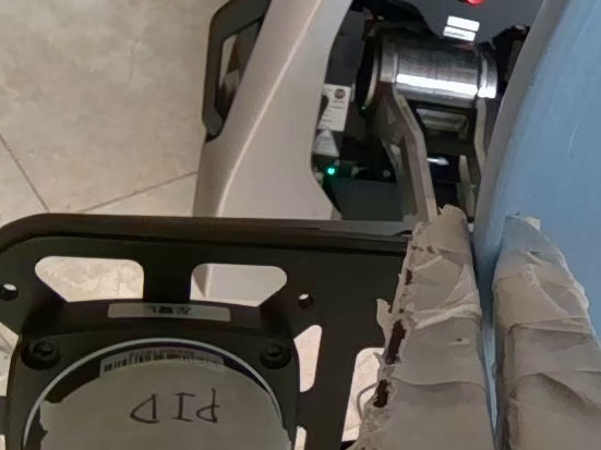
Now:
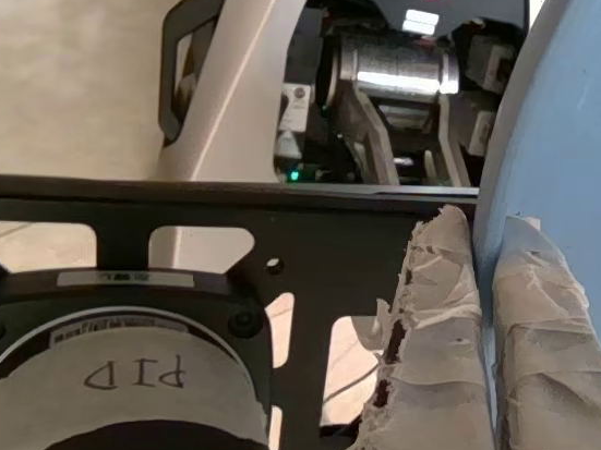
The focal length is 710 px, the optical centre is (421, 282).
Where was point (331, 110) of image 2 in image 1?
[369, 111]
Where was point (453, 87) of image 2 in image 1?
[491, 92]
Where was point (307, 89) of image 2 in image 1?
[346, 90]
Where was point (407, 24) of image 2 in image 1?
[448, 30]
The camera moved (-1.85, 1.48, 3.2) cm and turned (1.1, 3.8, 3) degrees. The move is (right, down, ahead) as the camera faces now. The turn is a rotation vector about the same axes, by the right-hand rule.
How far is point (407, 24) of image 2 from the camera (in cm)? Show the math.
Same point in image 1: (448, 30)
Lens distortion: small
Without the rotation = (448, 30) rotated by (-1.1, -3.8, -3) degrees = (388, 45)
Parallax in y = 45 - 24 = 21 px
Pixels from centre = 45 - 282 = -237 px
Depth = (focal length * move down - pixels from centre * move ahead) / parallax = (710 * 1.48 - (-237) * 3.2) / 21 = (1050.8 - (-758.4)) / 21 = 1809.2 / 21 = 86.2 cm
